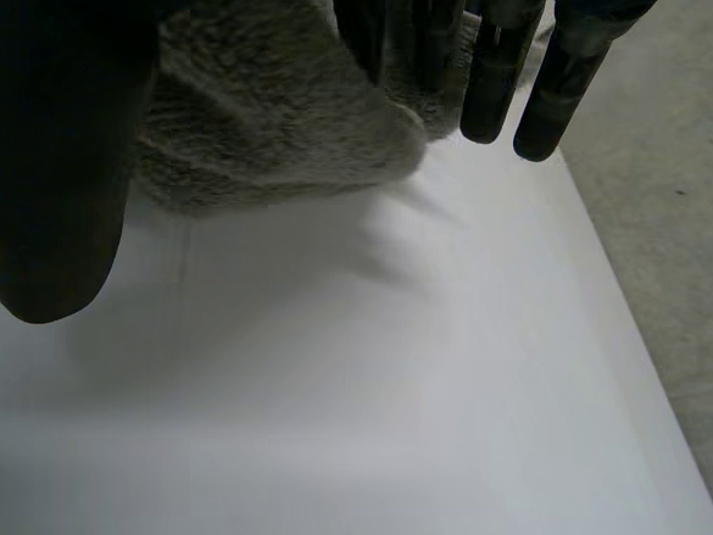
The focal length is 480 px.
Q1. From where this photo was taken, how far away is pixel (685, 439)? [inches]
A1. Pixel (685, 439) has a depth from the camera of 19.3 inches.

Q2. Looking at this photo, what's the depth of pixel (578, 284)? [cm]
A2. The camera sees pixel (578, 284) at a depth of 50.1 centimetres.

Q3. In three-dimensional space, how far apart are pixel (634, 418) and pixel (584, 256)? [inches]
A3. The real-world distance between pixel (634, 418) and pixel (584, 256) is approximately 7.5 inches.

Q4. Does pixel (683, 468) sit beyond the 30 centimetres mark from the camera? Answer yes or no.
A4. yes

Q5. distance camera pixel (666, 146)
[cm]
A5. Pixel (666, 146) sits 58.7 centimetres from the camera.

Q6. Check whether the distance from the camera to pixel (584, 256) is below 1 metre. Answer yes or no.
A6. yes

